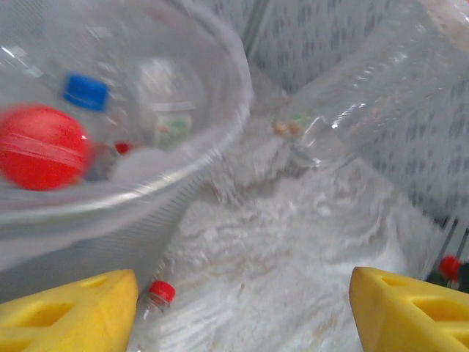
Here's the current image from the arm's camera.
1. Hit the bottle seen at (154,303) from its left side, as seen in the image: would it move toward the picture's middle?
yes
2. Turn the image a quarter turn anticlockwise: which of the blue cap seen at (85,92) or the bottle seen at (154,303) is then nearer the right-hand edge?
the bottle
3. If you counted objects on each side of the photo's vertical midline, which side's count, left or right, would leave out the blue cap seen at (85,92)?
right
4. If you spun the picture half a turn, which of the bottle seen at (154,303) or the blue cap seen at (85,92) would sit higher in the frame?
the bottle
